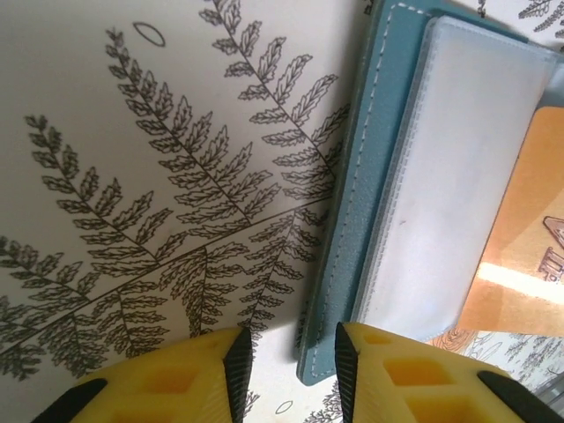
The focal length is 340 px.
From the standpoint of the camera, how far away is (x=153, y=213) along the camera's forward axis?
0.222 feet

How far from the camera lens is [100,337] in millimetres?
72

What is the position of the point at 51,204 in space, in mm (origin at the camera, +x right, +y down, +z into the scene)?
(-40, -1, 58)

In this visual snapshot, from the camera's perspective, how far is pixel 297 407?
0.384 feet

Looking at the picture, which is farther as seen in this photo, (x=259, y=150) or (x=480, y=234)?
(x=480, y=234)

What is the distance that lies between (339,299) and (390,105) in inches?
2.01

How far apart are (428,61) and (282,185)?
1.63 inches

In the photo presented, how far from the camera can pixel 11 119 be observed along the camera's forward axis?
5.1cm

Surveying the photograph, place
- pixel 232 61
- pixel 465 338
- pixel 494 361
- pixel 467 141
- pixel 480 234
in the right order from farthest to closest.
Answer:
pixel 494 361 → pixel 465 338 → pixel 480 234 → pixel 467 141 → pixel 232 61

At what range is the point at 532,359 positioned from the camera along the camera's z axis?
23.1 cm

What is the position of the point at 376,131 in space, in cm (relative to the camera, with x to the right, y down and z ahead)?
(2.0, -1.8, 7.6)

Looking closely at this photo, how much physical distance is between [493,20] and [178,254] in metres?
0.102

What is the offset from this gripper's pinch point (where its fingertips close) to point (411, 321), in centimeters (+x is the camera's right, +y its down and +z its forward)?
(4.0, 0.2, 1.9)

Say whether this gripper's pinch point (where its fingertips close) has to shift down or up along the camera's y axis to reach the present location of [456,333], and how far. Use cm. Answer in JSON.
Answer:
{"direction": "down", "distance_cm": 2.1}

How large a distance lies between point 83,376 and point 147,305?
21mm

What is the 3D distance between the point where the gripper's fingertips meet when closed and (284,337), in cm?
0.7

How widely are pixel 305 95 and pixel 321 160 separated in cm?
1.6

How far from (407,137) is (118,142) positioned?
6.1cm

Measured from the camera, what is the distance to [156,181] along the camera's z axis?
0.215 ft

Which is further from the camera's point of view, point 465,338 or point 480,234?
point 465,338

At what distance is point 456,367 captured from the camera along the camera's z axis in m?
0.064

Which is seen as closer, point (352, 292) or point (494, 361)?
point (352, 292)

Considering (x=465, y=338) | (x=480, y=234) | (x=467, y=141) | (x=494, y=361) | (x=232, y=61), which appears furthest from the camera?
(x=494, y=361)

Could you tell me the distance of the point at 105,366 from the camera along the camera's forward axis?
75 millimetres

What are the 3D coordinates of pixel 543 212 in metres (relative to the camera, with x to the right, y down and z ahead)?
(0.090, 0.000, 0.119)

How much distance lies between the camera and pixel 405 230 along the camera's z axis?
0.300 ft

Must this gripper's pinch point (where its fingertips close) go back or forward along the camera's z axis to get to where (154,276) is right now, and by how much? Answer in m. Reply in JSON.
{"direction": "back", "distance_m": 0.021}
